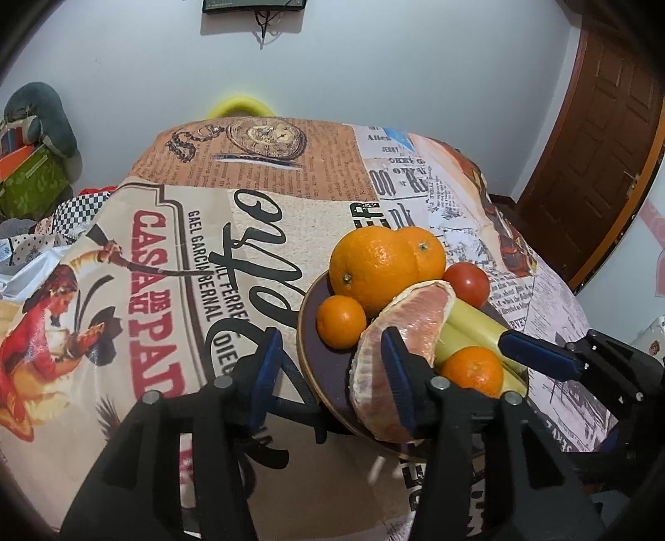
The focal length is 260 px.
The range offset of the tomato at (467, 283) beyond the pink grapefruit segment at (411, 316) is 2.2 in.
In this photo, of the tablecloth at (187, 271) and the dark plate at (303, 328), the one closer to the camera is the dark plate.
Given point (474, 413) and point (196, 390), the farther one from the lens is point (196, 390).
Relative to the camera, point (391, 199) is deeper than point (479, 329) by 6.7 in.
